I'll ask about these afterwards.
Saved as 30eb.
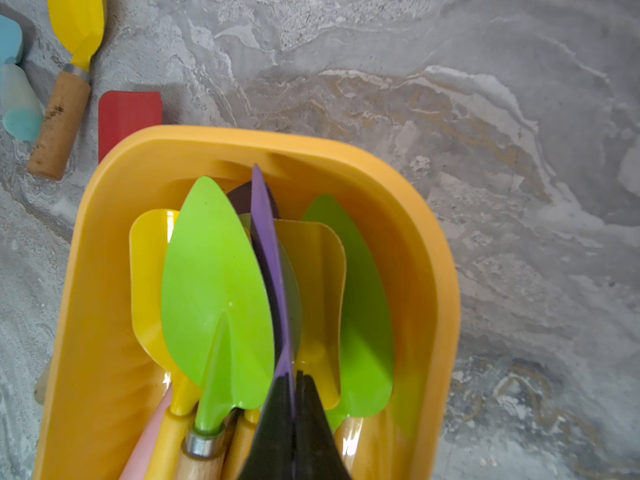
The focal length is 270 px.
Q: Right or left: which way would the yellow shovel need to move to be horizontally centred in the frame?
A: right
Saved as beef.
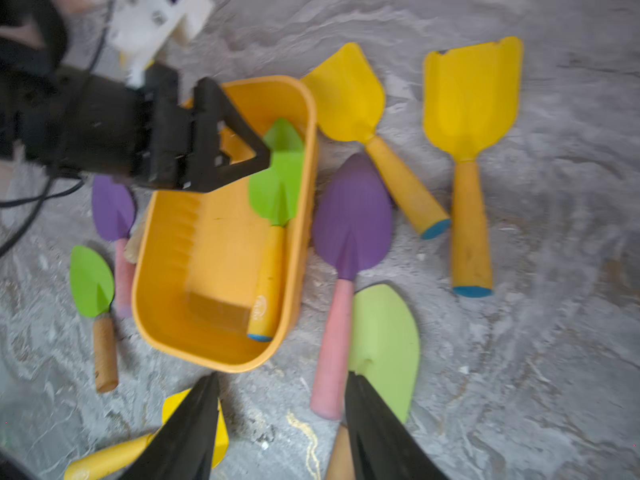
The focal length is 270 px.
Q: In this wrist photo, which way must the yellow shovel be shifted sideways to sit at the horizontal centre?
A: left
